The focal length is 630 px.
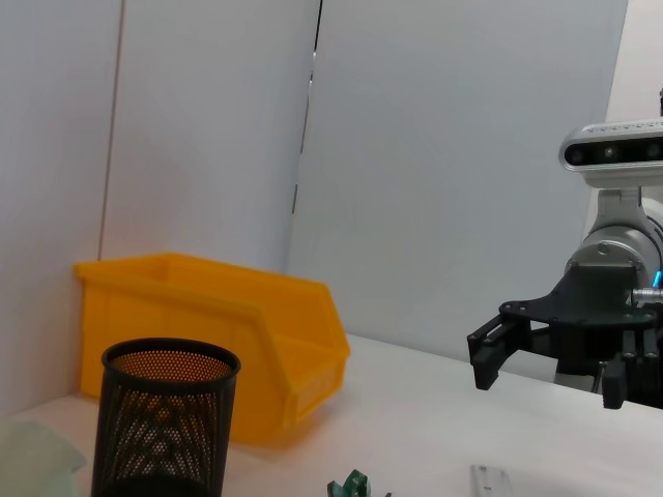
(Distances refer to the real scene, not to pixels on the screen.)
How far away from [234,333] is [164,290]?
7.1 centimetres

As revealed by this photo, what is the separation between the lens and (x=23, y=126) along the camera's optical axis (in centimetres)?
47.4

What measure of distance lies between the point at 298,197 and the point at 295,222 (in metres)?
0.04

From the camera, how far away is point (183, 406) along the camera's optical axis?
0.35 meters

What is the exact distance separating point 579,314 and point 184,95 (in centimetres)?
44.0

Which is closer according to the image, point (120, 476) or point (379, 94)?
point (120, 476)

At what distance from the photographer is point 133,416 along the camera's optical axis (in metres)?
0.35

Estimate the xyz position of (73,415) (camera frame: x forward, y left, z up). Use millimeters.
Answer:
(525, 207, -136)

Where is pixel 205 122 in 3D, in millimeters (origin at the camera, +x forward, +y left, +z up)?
(693, 130, 141)

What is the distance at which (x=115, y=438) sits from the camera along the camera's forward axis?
0.36 meters

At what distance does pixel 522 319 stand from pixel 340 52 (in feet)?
1.94

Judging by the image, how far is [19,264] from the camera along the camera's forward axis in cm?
49.3

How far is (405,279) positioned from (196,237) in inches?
12.43

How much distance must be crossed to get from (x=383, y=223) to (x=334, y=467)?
455 millimetres

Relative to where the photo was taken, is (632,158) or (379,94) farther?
(379,94)

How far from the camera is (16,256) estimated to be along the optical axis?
48.9 centimetres

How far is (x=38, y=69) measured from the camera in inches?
18.81

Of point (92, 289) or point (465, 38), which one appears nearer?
point (92, 289)

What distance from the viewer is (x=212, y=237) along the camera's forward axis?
0.75 m

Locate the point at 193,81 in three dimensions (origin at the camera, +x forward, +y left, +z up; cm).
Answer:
(66.0, 13.6, 17.7)

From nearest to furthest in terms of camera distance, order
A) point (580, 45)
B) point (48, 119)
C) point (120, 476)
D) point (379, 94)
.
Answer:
point (120, 476)
point (48, 119)
point (580, 45)
point (379, 94)

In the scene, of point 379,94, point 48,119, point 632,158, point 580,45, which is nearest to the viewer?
point 632,158

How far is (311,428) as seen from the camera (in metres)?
0.57
